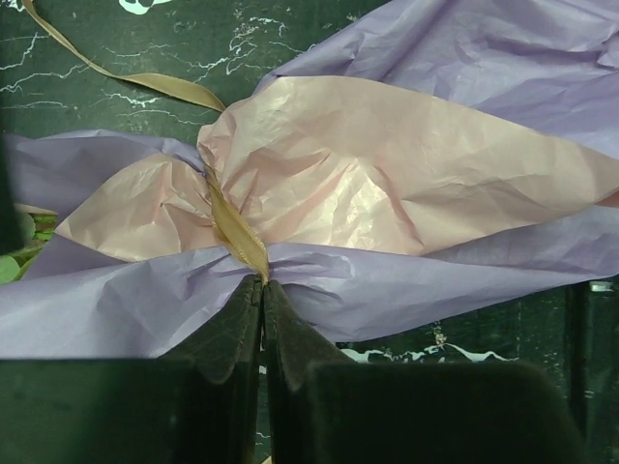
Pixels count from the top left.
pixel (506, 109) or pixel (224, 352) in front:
pixel (224, 352)
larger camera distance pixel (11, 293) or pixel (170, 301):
pixel (170, 301)
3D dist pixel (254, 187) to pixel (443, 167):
2.6 in
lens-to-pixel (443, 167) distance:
5.7 in
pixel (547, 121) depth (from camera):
7.2 in
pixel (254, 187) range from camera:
6.2 in
